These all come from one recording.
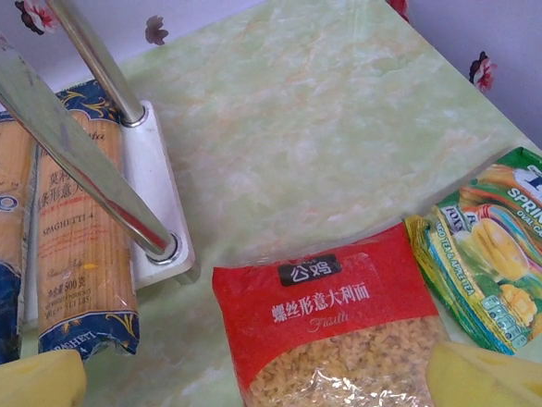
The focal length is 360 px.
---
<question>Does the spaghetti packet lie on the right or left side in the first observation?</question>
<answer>left</answer>
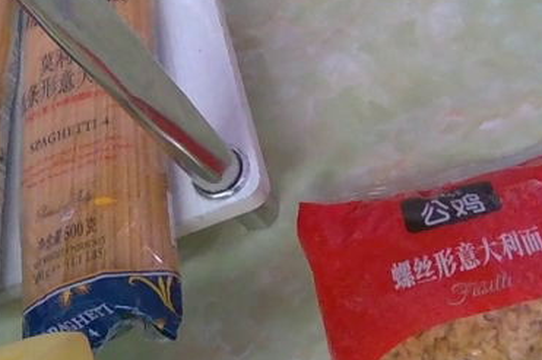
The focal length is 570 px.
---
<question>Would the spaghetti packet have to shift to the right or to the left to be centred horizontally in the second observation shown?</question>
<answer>right</answer>
